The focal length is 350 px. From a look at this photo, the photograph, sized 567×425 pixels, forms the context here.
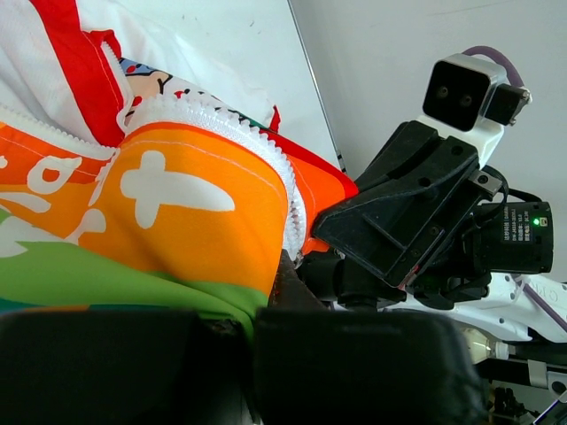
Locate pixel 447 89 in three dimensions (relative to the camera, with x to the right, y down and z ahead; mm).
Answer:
(115, -88, 242)

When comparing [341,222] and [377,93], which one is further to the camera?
[377,93]

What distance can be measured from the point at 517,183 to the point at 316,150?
1.156 ft

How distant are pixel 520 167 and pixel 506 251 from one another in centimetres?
40.0

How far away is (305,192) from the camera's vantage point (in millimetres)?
169

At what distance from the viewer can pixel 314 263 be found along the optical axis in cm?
52.4

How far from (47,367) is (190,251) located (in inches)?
2.28

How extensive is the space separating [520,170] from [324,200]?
1.839 feet

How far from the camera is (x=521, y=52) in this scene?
51.4cm

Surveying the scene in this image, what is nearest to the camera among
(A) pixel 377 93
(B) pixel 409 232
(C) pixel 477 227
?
(B) pixel 409 232

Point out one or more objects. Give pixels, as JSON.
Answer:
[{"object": "white zipper teeth", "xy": [284, 176]}]

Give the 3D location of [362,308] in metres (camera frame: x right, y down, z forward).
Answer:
(0.102, 0.120, 0.449)

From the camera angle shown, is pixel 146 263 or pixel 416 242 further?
pixel 416 242

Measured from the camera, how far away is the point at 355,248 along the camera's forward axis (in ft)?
0.674

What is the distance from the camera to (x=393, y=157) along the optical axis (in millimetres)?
225

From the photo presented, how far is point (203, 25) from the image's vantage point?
435mm

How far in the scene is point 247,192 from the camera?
10.3cm

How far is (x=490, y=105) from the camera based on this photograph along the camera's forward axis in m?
0.236
